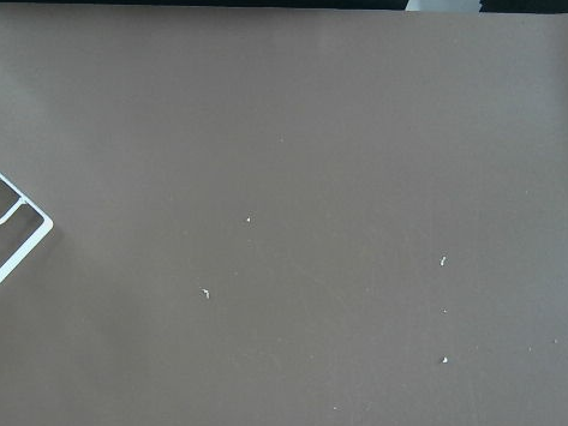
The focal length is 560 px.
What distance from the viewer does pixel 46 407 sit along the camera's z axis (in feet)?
1.261

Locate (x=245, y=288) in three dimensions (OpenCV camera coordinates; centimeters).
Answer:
(-2.8, 5.6, 41.0)

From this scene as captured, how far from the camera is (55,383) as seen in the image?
1.275ft

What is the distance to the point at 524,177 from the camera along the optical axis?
17.22 inches

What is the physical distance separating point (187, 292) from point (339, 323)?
113 mm

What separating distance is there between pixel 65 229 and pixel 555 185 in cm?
37.2

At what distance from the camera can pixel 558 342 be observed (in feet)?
1.342

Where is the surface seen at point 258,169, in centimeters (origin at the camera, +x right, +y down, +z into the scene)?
(-2.0, -3.3, 43.2)

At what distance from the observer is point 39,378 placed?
389 mm

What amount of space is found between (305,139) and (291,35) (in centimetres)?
8.9

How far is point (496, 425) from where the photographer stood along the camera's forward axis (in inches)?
15.50

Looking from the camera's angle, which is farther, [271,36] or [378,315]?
[271,36]

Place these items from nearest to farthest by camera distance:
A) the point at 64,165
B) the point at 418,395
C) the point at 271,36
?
1. the point at 418,395
2. the point at 64,165
3. the point at 271,36

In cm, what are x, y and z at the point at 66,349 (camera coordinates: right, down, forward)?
(-15.9, 10.0, 39.5)

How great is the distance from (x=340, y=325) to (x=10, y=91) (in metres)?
0.318

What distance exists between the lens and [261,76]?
450mm

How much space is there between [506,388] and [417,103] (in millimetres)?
221

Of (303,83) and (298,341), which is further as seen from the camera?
(303,83)

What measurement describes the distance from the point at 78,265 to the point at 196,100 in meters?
0.158

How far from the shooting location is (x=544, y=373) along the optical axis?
0.404 metres

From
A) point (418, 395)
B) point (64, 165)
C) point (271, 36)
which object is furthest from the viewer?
point (271, 36)

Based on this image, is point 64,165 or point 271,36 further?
point 271,36

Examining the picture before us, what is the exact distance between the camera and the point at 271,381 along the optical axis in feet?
1.297
